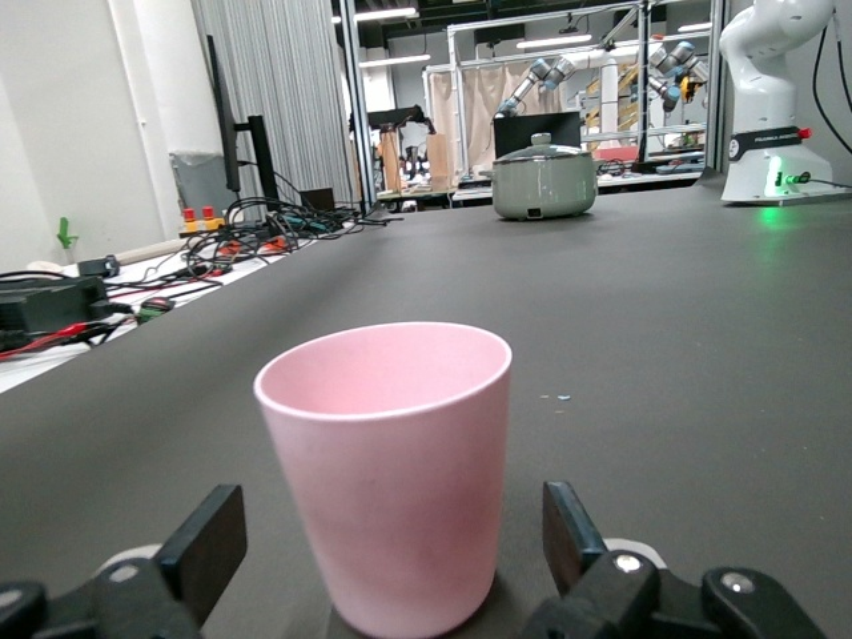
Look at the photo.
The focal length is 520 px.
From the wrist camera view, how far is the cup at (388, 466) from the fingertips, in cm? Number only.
4.8
